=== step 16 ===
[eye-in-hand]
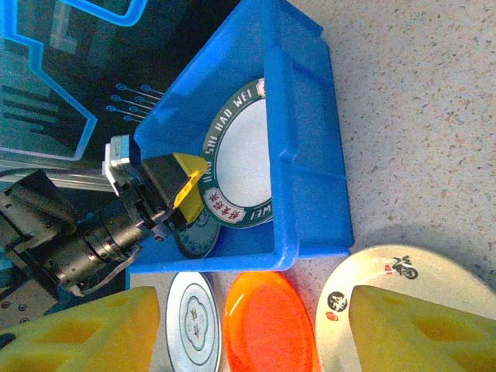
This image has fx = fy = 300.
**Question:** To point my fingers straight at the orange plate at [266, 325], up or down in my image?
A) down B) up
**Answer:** A

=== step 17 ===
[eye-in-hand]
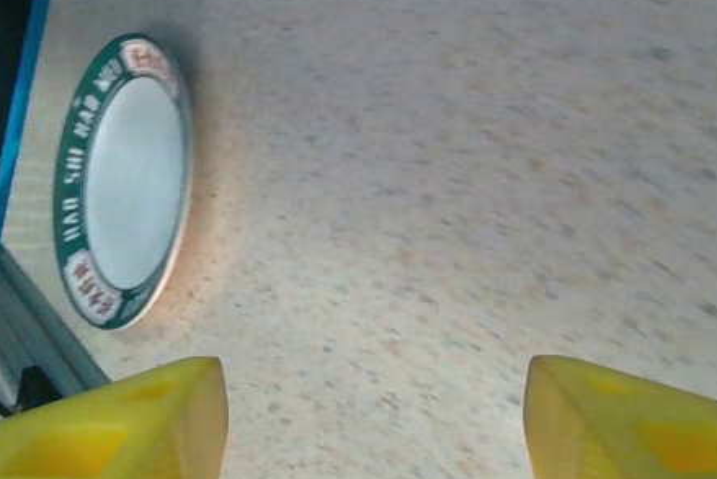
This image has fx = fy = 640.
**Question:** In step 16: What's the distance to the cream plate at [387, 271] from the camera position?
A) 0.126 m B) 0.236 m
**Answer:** B

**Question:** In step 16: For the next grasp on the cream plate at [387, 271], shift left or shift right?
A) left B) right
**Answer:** B

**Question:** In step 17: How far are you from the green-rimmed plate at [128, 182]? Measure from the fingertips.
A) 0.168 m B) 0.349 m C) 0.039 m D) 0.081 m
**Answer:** B

